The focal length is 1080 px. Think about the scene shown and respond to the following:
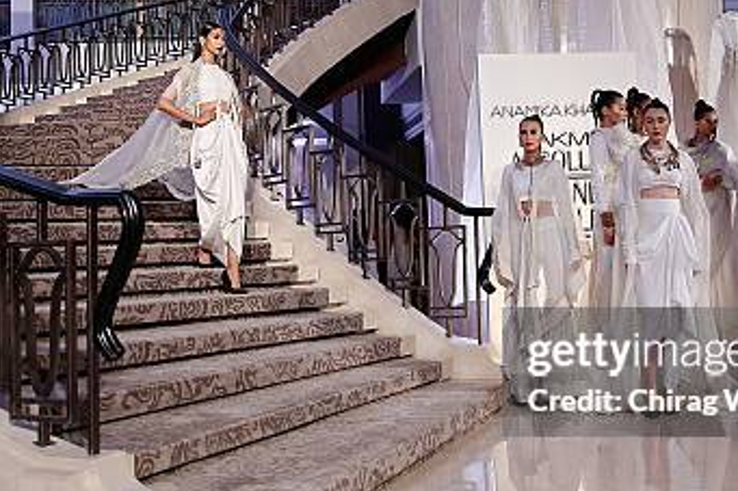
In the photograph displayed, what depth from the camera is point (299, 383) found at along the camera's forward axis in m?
4.96

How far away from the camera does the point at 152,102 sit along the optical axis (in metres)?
9.26

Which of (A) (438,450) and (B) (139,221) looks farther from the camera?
(A) (438,450)

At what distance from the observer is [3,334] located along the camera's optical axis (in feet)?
10.7

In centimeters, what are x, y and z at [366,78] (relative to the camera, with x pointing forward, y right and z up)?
(1357, -3, 210)

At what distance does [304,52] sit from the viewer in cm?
1102

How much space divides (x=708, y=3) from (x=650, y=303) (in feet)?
12.9

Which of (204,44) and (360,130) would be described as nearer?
(204,44)

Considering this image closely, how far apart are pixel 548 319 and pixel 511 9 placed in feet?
9.69

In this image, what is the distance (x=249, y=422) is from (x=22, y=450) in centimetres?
97

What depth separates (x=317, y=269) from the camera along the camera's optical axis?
6.63m

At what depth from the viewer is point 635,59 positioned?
23.4ft

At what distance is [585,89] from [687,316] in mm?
1967

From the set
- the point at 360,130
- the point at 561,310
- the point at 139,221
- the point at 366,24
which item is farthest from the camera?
the point at 360,130

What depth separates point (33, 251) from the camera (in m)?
3.13

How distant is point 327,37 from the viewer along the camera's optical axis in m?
11.3

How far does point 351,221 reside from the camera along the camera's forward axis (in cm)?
688

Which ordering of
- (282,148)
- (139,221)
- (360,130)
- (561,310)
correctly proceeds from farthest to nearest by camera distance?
(360,130) > (282,148) > (561,310) > (139,221)

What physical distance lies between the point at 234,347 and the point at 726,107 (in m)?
4.12

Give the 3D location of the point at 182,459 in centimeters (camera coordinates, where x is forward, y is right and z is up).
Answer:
(355, -61, -70)

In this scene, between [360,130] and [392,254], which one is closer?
[392,254]

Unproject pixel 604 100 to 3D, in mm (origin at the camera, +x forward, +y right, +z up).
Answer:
(5713, 1252, 770)

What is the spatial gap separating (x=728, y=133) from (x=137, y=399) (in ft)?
16.2
